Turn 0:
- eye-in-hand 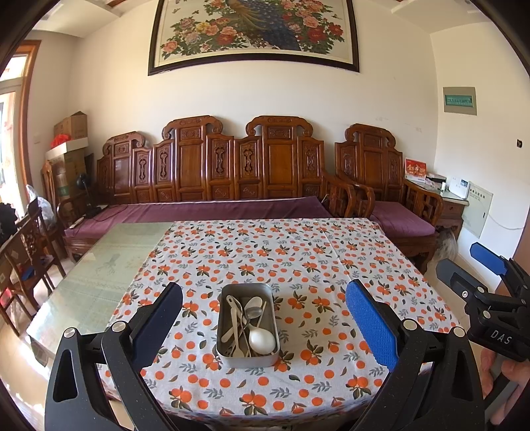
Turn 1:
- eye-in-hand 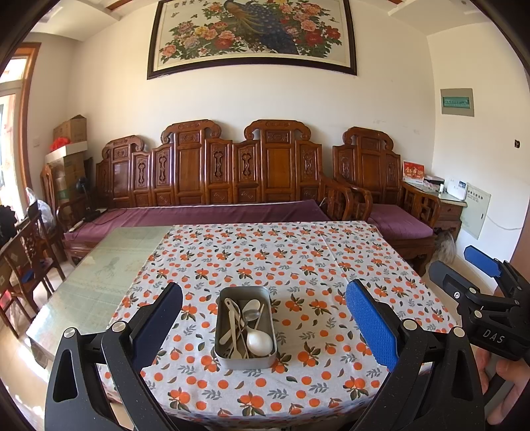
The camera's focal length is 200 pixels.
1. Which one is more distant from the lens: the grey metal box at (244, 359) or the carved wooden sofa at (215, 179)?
the carved wooden sofa
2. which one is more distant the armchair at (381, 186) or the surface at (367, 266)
the armchair at (381, 186)
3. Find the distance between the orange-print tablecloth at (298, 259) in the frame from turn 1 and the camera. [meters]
0.706 m
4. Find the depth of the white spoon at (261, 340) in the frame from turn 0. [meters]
0.371 m
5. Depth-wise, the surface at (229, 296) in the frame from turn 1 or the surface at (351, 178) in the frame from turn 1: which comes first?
the surface at (229, 296) in the frame from turn 1
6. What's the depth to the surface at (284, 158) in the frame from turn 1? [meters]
1.521 m
